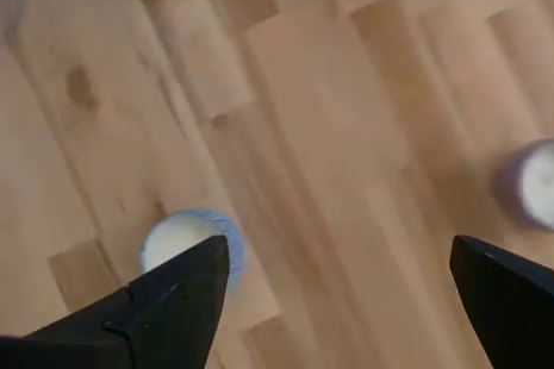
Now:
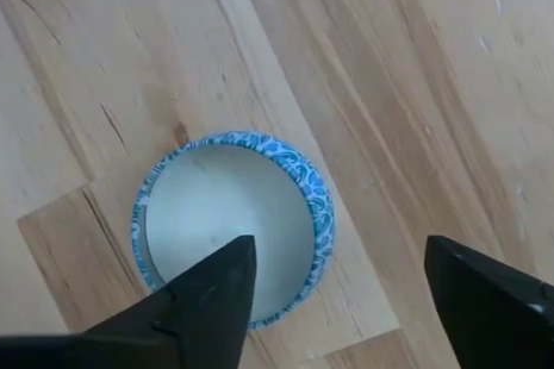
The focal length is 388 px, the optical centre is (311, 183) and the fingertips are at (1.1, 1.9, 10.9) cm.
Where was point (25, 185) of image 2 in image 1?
[56, 235]
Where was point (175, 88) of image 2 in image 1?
[159, 180]
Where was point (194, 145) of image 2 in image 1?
[172, 216]
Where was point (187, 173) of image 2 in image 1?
[171, 229]
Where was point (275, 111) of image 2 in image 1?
[215, 196]
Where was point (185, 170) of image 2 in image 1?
[170, 228]
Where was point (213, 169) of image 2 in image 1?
[184, 227]
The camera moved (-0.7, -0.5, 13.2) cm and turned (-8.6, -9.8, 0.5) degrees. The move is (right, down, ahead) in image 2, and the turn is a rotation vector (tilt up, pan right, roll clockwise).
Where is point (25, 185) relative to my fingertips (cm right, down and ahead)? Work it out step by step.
Match in image 1: (56, 235)
Lens distortion: small
Without the rotation = (56, 235) rotated by (8.6, 9.8, -0.5) degrees = (144, 176)
Disparity in x = 144 - 25 = 119 px
Pixels from centre = 144 - 311 = -167 px
Depth = (focal length * move right - pixels from centre * move ahead) / disparity = (388 * (-0.7) - (-167) * 13.2) / 119 = (-271.6 - (-2204.4)) / 119 = 1932.8 / 119 = 16.2 cm
Right of the camera ≈ -12.1 cm
Down from the camera ≈ 0.1 cm
Offset = (right, down, depth) - fingertips = (-12.1, 0.1, 16.2) - (1.1, 1.9, 10.9) = (-13.2, -1.8, 5.3) cm
Would closing now pinch that exact spot? no
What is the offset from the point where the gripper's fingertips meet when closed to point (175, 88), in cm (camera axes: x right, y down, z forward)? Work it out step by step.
Match in image 1: (159, 180)
Lens distortion: small
Without the rotation = (159, 180) rotated by (8.6, 9.8, -0.5) degrees = (230, 124)
Disparity in x = 230 - 175 = 55 px
Pixels from centre = 230 - 311 = -81 px
Depth = (focal length * move right - pixels from centre * move ahead) / disparity = (388 * (-0.7) - (-81) * 13.2) / 55 = (-271.6 - (-1069.2)) / 55 = 797.6 / 55 = 14.5 cm
Right of the camera = (x - centre x) * depth / focal length = (175 - 311) * 14.5 / 388 = -5.1 cm
Down from the camera = (y - centre y) * depth / focal length = (88 - 183) * 14.5 / 388 = -3.6 cm
Offset = (right, down, depth) - fingertips = (-5.1, -3.6, 14.5) - (1.1, 1.9, 10.9) = (-6.2, -5.5, 3.6) cm
Would closing now pinch that exact spot? no
